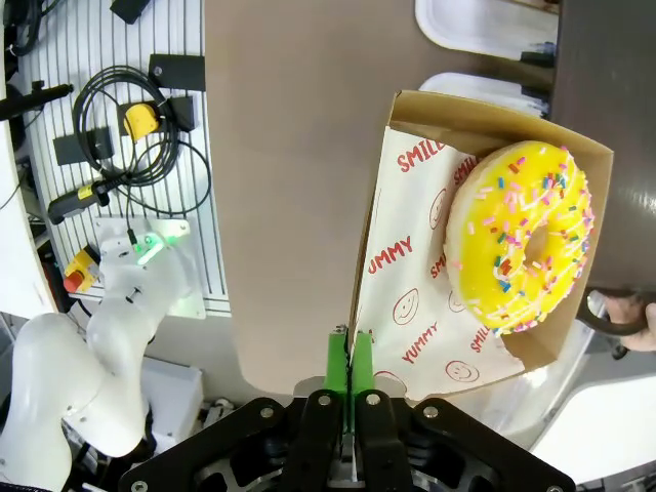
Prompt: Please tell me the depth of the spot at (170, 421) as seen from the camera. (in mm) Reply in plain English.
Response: In camera coordinates, the spot at (170, 421) has a depth of 1630 millimeters.

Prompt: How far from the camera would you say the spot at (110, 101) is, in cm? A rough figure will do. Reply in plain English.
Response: The spot at (110, 101) has a depth from the camera of 56 centimeters.

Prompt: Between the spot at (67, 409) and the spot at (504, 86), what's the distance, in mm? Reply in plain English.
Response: The Euclidean distance from the spot at (67, 409) to the spot at (504, 86) measures 673 millimeters.

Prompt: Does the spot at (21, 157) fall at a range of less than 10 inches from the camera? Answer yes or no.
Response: no

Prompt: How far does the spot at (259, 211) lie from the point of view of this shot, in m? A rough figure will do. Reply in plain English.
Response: The camera is separated from the spot at (259, 211) by 0.50 meters.

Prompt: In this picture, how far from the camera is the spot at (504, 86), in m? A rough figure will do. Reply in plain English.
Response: Relative to the camera, the spot at (504, 86) sits at a depth of 0.37 meters.

